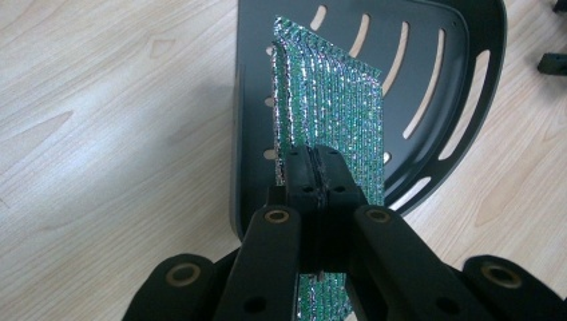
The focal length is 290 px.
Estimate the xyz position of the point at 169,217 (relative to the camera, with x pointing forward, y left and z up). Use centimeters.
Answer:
(19.8, 7.8, -3.9)

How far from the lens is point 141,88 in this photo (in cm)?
20.2

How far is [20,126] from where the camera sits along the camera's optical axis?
18.1cm

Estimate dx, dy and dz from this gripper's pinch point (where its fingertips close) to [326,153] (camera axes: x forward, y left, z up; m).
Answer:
(0.003, -0.008, 0.011)

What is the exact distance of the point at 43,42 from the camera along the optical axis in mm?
189

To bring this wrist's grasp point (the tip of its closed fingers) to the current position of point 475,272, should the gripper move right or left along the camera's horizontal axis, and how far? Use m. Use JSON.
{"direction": "right", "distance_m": 0.029}

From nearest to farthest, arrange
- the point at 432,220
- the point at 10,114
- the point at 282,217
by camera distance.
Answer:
the point at 282,217 → the point at 10,114 → the point at 432,220

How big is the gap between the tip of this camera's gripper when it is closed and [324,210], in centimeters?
3.2

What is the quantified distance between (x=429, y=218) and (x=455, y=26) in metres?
0.19

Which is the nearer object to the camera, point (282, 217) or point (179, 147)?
point (282, 217)

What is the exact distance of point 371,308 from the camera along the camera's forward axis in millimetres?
68

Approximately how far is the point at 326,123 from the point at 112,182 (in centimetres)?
14.6

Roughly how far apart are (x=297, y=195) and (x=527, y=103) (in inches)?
13.08

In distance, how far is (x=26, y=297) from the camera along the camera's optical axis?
0.570ft

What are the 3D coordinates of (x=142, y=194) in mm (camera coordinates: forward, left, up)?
(195, 95, -23)

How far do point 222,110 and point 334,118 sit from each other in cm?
9.5

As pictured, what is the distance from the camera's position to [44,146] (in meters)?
0.18

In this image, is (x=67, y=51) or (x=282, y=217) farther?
(x=67, y=51)

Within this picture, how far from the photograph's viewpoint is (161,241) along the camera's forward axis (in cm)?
19.6

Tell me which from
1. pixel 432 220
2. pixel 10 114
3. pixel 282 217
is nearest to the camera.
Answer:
pixel 282 217

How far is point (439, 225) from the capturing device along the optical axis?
0.832 feet

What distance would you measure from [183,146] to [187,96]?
0.119ft

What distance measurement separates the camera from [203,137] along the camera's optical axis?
0.21m

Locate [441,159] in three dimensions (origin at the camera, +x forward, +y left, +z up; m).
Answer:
(0.235, -0.129, 0.001)

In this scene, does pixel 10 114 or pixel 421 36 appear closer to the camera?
pixel 10 114

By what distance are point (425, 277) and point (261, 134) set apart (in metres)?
0.17

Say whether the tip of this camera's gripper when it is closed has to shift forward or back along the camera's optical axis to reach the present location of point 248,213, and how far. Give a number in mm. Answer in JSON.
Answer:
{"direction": "forward", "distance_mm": 96}
